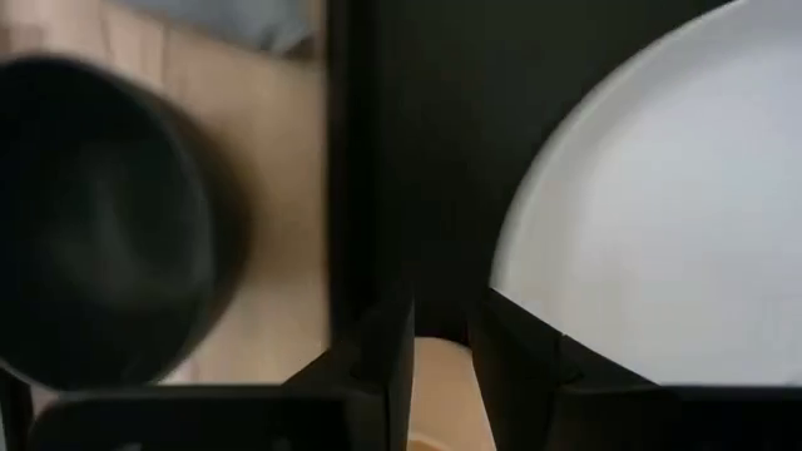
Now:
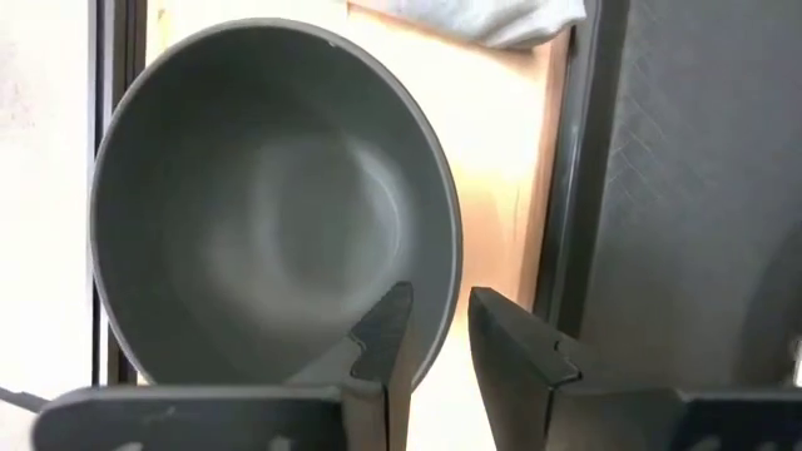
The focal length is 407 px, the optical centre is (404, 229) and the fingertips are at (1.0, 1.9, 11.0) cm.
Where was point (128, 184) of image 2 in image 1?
out of view
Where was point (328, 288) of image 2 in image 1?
[173, 269]
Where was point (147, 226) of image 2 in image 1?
out of view
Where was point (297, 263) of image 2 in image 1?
[140, 251]
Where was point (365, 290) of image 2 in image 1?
[197, 265]
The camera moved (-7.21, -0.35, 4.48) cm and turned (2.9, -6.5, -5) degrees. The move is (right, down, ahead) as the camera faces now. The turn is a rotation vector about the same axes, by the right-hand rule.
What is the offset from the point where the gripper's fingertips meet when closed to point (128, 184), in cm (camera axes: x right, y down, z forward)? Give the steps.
Same point in image 1: out of view, so can't triangulate
Estimated depth: about 17.3 cm
Right of the camera: about -11.9 cm
Down from the camera: about -1.9 cm
Offset = (right, down, depth) - fingertips = (-11.9, -1.9, 17.3) - (1.0, 1.9, 11.0) = (-12.9, -3.8, 6.3) cm
Between the fingers? no
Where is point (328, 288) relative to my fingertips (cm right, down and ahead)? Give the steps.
Same point in image 1: (173, 269)
Lens distortion: small
Corrected for the turn = (173, 269) rotated by (-2.9, 6.5, 5) degrees = (226, 270)
Parallax in x = 226 - 328 = -102 px
Pixels from centre = 226 - 404 = -178 px
Depth = (focal length * move right - pixels from centre * move ahead) / parallax = (407 * (-7.21) - (-178) * 4.48) / (-102) = (-2934.47 - (-797.44)) / (-102) = -2137.03 / (-102) = 21.0 cm
Right of the camera = (x - centre x) * depth / focal length = (328 - 404) * 21.0 / 407 = -3.9 cm
Down from the camera = (y - centre y) * depth / focal length = (288 - 229) * 21.0 / 407 = 3.0 cm
Offset = (right, down, depth) - fingertips = (-3.9, 3.0, 21.0) - (1.0, 1.9, 11.0) = (-4.9, 1.1, 10.0) cm
Between the fingers? no
